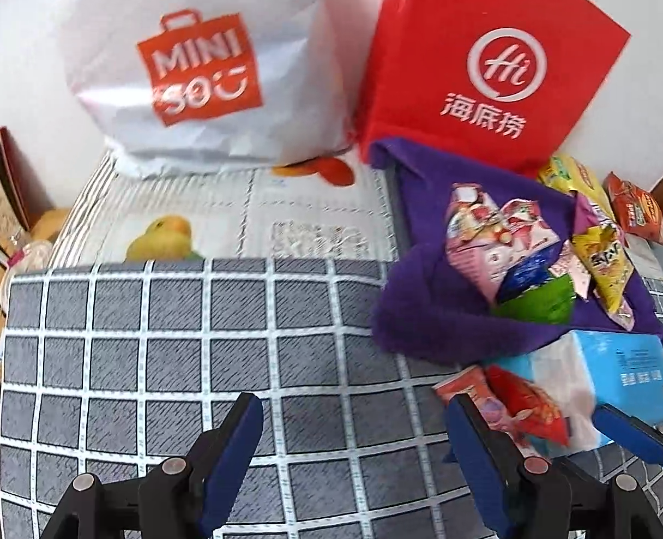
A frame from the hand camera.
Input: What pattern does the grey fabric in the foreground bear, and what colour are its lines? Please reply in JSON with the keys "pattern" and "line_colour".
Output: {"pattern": "checked", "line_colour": "white"}
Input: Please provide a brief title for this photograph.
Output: Snacks and Shopping Bags on Display
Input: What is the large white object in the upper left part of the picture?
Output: A shopping bag
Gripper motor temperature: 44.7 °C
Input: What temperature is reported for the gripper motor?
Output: 44.7 °C
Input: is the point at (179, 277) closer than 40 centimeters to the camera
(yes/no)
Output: yes
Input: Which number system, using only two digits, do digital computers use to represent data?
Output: The binary system
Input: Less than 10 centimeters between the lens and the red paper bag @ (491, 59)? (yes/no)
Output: no
